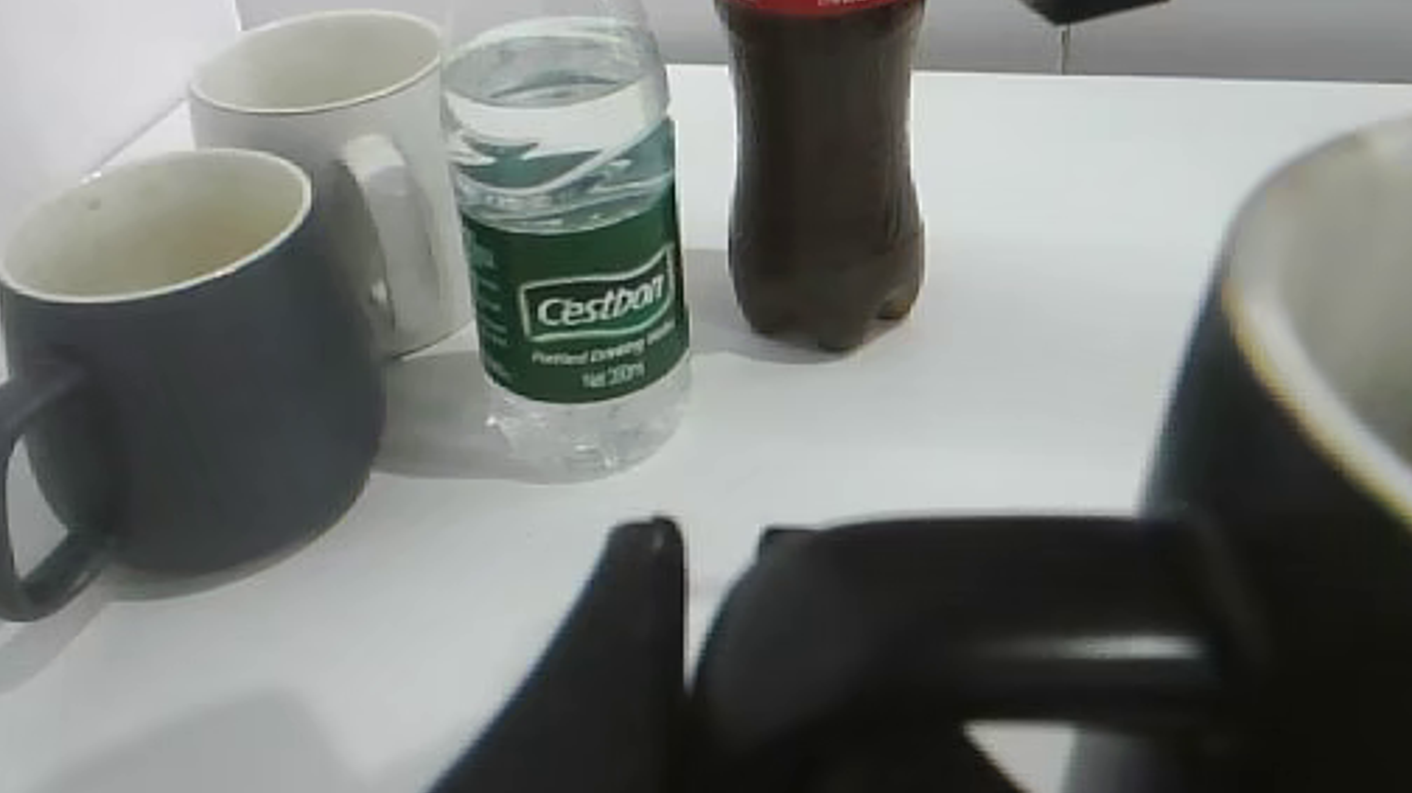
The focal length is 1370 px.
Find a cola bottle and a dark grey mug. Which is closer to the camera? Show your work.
Cola bottle: pixel (822, 105), depth ≈ 39.3 cm
Dark grey mug: pixel (166, 368), depth ≈ 32.7 cm
Depths: 32.7 < 39.3
Answer: dark grey mug
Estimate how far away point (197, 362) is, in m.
0.330
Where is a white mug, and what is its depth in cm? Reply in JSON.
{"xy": [334, 144], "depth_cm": 40.6}
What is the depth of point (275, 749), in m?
0.309
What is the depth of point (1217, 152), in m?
0.530
